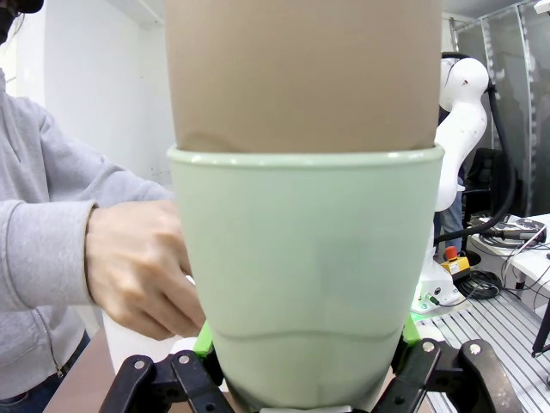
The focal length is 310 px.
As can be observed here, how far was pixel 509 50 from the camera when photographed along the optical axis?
7.639ft

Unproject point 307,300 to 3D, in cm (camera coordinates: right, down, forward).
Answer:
(0.7, 2.0, 6.9)

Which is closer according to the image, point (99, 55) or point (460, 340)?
point (460, 340)

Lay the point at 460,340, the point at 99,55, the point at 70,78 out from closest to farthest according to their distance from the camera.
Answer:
1. the point at 460,340
2. the point at 70,78
3. the point at 99,55

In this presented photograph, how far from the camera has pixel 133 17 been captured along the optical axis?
2.587 m

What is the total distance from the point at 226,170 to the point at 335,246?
0.088 feet

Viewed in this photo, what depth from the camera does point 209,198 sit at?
0.065m

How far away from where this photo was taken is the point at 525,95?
2275 mm

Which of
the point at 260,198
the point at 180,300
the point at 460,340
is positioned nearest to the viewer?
the point at 260,198

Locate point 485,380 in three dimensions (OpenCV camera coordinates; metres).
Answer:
(0.062, 0.050, 0.068)

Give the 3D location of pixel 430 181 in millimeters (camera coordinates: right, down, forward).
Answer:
(35, -7, 64)

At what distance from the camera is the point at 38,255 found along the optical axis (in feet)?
0.584

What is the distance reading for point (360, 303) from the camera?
70 millimetres

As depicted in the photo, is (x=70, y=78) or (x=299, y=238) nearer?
(x=299, y=238)

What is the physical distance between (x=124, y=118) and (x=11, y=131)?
249.4cm

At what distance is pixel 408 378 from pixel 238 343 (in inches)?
2.03

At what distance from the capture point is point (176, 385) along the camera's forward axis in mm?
88

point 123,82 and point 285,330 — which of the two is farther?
point 123,82

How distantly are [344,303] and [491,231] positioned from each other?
114.7 centimetres

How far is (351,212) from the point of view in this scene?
6.0 centimetres

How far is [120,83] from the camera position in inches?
97.81

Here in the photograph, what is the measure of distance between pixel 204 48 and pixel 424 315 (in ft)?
2.801

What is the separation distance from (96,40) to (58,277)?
264.9 cm
